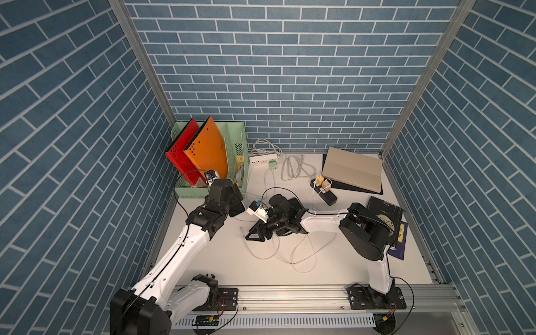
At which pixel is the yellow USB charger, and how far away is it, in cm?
(319, 179), 102.4 cm
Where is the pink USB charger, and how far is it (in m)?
(326, 185), 1.000 m
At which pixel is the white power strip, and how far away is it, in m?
(261, 160), 1.149 m
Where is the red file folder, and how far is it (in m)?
(176, 154), 0.843 m
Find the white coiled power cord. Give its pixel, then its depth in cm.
(292, 165), 117.9 cm
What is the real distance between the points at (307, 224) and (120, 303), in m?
0.482
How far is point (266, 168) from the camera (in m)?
1.158
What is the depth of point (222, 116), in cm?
107.7
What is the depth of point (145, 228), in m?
0.870
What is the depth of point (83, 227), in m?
0.586
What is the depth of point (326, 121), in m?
1.097
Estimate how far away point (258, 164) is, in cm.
115.8
